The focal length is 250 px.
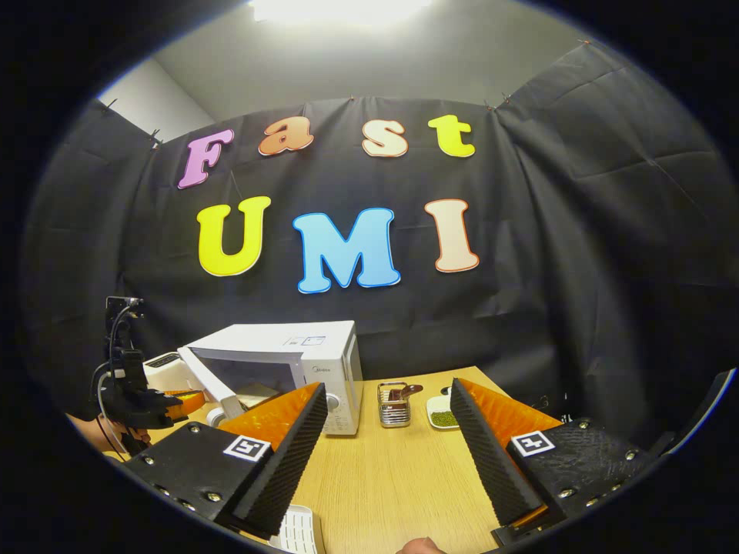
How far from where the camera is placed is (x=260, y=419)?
9.3 centimetres

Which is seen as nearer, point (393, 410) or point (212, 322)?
point (393, 410)

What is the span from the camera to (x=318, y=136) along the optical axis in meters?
0.859

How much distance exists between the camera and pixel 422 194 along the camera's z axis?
849 millimetres

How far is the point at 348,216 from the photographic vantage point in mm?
835

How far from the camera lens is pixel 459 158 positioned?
862mm

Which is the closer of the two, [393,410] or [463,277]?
[393,410]

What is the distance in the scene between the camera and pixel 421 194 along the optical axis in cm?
84.9

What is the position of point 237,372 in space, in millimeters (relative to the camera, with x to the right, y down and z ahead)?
(-384, 304, 586)

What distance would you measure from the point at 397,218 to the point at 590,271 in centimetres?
70.5

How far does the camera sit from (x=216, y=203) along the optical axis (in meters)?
0.804

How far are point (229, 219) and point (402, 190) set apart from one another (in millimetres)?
665

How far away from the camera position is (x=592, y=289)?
0.550m

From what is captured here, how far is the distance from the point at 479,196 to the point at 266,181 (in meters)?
0.827

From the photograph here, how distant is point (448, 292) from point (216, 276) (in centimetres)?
84.6

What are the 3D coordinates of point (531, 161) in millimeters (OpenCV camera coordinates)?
(651, -545, 744)

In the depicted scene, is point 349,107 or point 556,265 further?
point 349,107

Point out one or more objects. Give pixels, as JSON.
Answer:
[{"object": "worktop", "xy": [392, 477]}]
